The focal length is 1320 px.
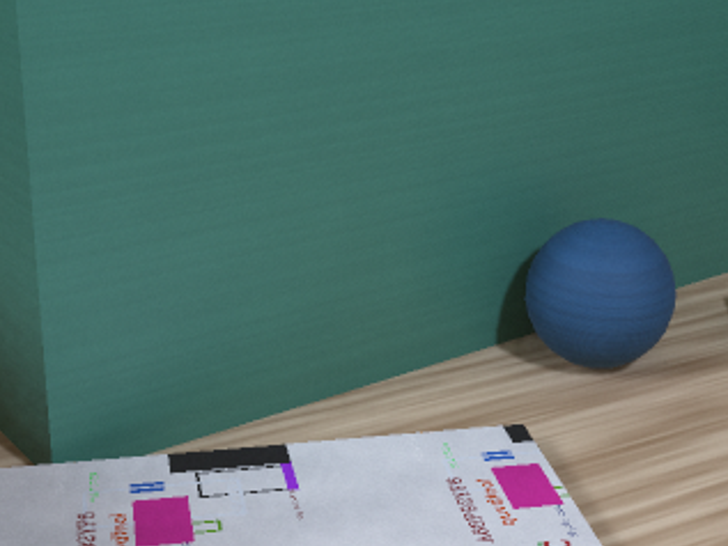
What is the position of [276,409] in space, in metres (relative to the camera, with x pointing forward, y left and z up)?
(0.462, 0.030, -0.047)

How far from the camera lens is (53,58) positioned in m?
0.374

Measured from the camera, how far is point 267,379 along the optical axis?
0.456m

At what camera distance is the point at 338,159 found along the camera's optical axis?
444mm

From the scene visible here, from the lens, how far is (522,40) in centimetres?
47.6

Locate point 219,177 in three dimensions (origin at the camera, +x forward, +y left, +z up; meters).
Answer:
(0.418, 0.045, 0.030)

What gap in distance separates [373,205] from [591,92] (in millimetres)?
107

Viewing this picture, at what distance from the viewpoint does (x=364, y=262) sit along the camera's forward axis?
0.465 metres

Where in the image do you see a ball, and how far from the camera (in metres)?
(600, 292), 0.469 metres

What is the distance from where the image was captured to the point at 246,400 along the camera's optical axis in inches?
17.84

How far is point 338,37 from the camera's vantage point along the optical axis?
42.8 centimetres

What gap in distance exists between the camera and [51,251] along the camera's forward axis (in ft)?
1.286
